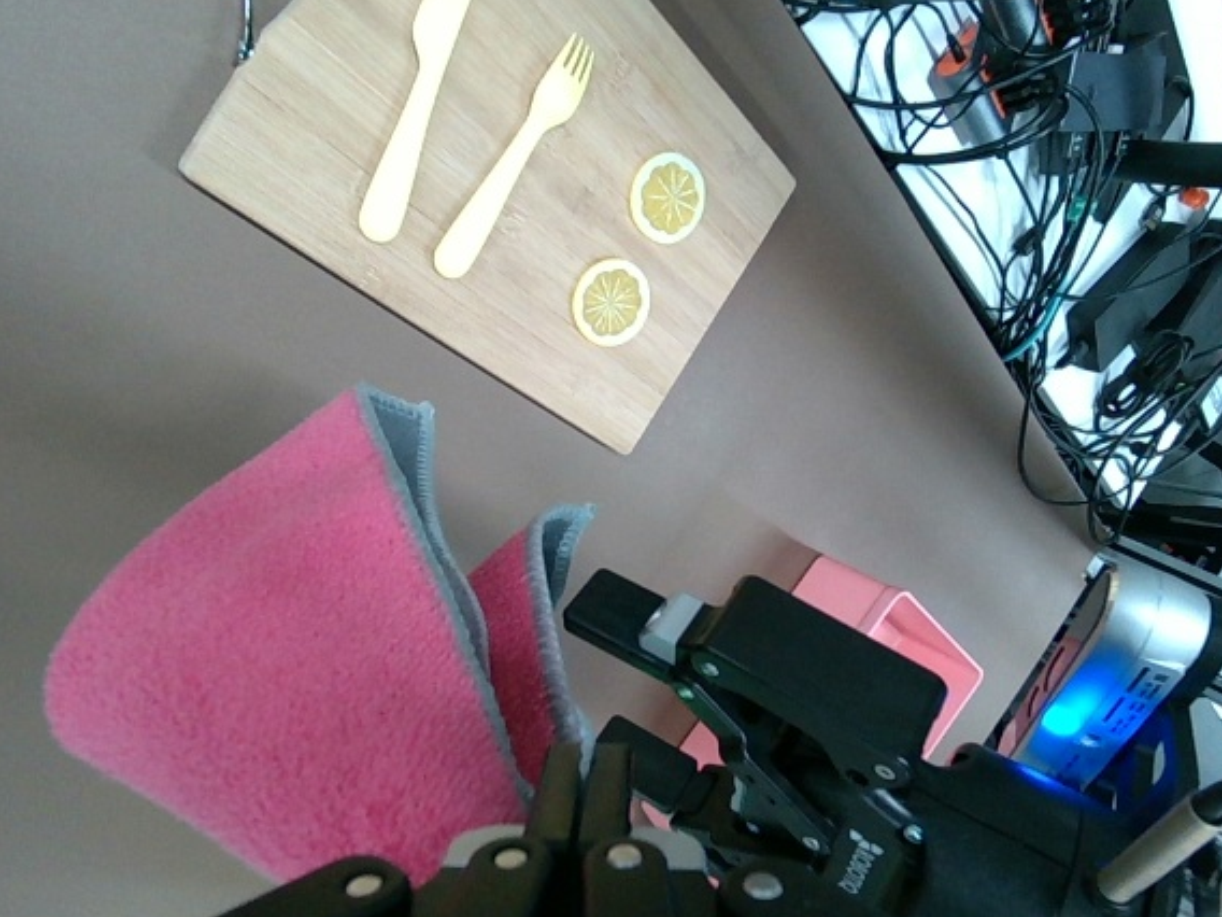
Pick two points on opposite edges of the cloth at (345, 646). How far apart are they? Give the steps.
True span ≈ 8.4 cm
Edge pixels: (221, 842), (436, 504)
Apparent span = √((436 − 221)² + (842 − 504)²) = 401 px
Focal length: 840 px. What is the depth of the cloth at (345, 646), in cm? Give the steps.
Depth = focal length × true span / apparent span = 840 × 8.4 / 401 = 17.6 cm
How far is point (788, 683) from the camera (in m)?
0.253
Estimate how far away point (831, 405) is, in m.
0.725
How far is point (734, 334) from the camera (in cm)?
63.6
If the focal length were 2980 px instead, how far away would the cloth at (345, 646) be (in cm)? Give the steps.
Depth = focal length × true span / apparent span = 2980 × 8.4 / 401 = 62.4 cm
